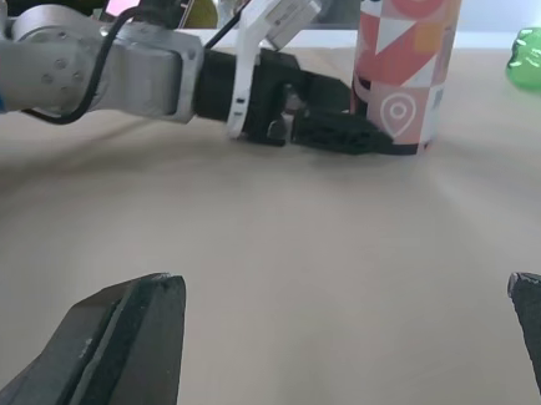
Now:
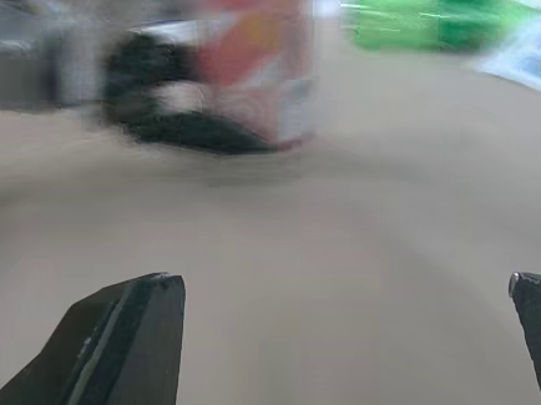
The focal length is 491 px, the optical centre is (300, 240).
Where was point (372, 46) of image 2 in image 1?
[527, 86]
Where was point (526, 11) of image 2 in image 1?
out of view
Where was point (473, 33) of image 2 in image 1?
out of view
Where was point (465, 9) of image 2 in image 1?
out of view
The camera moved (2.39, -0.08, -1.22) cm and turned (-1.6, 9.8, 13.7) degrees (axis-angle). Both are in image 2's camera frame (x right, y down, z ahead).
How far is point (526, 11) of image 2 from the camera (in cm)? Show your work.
Same point in image 1: out of view, so can't triangulate
Depth ≈ 53.0 cm
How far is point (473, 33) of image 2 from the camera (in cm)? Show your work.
Same point in image 1: out of view, so can't triangulate
Depth ≈ 53.5 cm
